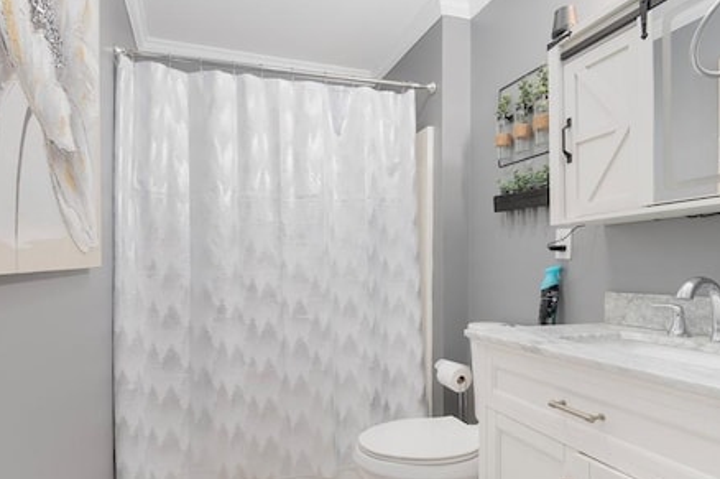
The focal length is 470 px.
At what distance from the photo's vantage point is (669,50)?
130cm

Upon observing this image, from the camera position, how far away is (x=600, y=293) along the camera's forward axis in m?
1.65

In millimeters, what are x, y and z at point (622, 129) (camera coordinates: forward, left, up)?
(1389, -737, 314)

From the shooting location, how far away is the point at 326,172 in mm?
2214

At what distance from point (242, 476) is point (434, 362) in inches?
41.1

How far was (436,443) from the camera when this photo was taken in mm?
1704

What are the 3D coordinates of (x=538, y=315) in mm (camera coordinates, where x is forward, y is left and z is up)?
(1884, -684, -293)

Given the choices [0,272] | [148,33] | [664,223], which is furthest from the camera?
[148,33]

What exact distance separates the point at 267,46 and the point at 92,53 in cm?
161

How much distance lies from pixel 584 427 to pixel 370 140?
160cm

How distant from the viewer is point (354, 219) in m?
2.26

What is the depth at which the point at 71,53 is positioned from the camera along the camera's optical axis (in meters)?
1.04

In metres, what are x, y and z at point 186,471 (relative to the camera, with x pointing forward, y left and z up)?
(1.97, 0.75, -1.00)

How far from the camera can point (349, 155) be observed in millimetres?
2281

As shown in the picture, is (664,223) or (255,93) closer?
(664,223)

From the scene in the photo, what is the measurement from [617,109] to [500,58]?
2.86 ft

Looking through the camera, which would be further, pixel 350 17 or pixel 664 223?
pixel 350 17

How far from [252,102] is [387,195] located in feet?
2.55

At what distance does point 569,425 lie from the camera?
1.10 metres

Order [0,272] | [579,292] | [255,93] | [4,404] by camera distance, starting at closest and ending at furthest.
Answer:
1. [0,272]
2. [4,404]
3. [579,292]
4. [255,93]

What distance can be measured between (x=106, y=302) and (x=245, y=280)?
22.8 inches

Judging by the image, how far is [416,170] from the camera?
8.07ft

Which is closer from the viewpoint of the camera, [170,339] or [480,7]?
[170,339]
